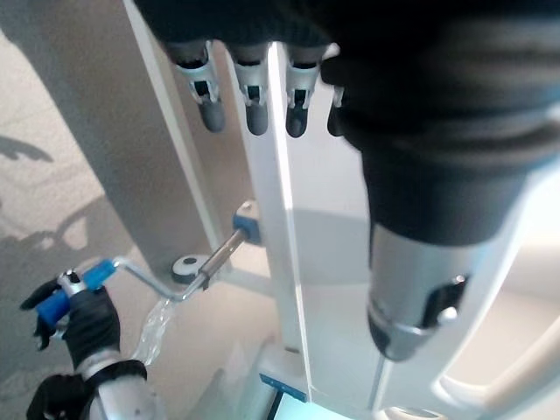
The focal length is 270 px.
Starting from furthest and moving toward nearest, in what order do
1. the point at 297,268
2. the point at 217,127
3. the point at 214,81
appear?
the point at 297,268
the point at 217,127
the point at 214,81

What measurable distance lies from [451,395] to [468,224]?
0.400m

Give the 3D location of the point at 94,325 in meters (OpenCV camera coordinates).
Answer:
(-0.192, 0.101, 0.277)

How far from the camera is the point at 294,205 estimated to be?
10.98 inches

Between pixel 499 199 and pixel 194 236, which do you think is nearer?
pixel 499 199

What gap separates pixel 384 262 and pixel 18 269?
26.04 inches

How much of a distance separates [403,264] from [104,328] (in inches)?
12.29

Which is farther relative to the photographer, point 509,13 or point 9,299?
point 9,299

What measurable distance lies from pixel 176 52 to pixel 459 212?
102 mm

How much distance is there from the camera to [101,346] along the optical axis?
26.8 cm

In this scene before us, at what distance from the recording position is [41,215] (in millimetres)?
508

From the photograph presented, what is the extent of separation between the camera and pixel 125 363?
254 mm

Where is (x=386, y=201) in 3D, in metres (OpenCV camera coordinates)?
(0.025, -0.006, 0.069)

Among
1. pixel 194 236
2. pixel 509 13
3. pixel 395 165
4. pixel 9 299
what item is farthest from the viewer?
pixel 194 236

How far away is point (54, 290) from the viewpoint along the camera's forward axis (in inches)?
11.98

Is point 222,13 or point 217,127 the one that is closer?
point 222,13

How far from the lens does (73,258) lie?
57.1cm

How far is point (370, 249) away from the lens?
3.42 inches

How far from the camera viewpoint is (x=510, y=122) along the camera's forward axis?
0.050m

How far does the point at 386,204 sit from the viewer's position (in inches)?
2.73

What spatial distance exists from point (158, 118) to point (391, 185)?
72.9cm

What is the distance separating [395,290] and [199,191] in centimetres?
58.0

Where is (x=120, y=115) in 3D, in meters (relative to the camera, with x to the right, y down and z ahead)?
(-0.352, -0.234, 0.587)
